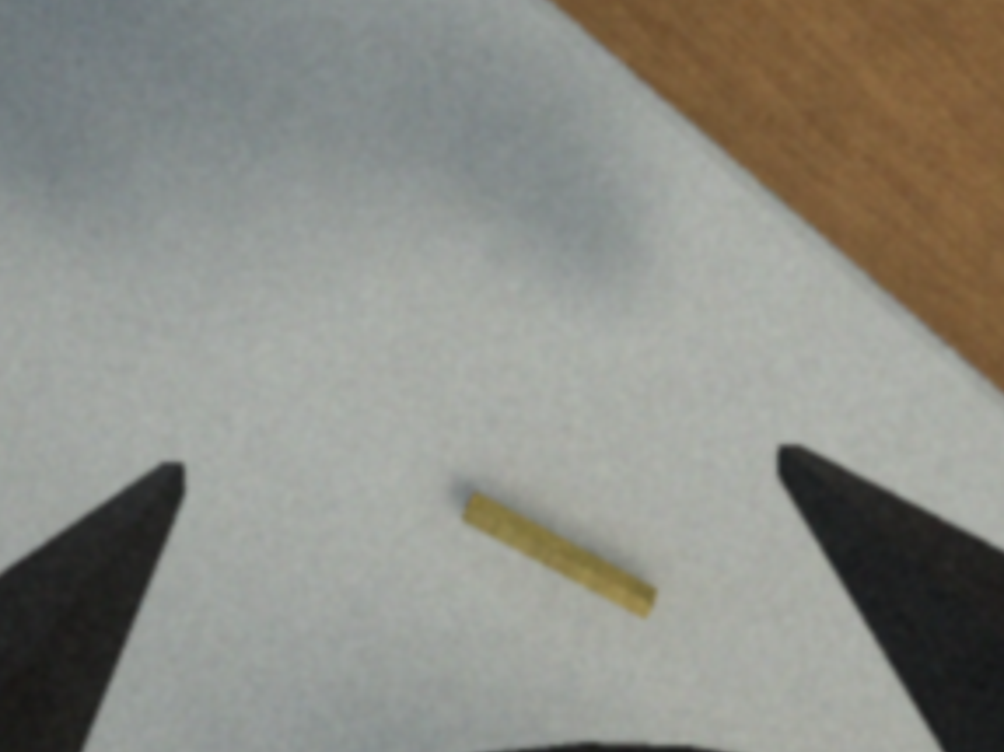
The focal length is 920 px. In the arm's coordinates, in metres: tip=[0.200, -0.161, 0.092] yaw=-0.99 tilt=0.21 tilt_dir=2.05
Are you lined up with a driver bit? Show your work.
Driver bit: at (561, 554)
Going straight down, the gripper lands at: (518, 363)
Gap right in the picture ≈ 0.009 m
Gap up in the picture ≈ -0.034 m
Picture right, in the arm's axes = (cos(yaw), sin(yaw)) = (cos(-0.99), sin(-0.99)) = (0.549, -0.836)
Picture up, in the arm's axes = (-sin(yaw), cos(yaw)) = (0.836, 0.549)
Move = gap right × picture right + gap up × picture up = 0.009 × (0.549, -0.836) + (-0.034) × (0.836, 0.549) = (-0.023, -0.026) m
New position = tip + move = (0.200, -0.161) + (-0.023, -0.026) = (0.177, -0.187) m
Distance to move = √((-0.023)² + (-0.026)²) = 0.035 m
Lined up (within 0.02 m)? 0.035 ≥ 0.02, so no
